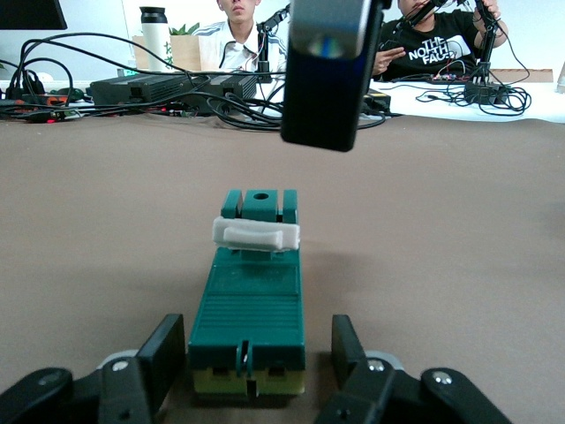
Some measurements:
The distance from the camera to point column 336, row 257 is 23cm.
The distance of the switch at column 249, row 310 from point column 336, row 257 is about 10cm.
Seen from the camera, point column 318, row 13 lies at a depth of 12cm.
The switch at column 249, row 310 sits 14cm from the camera.
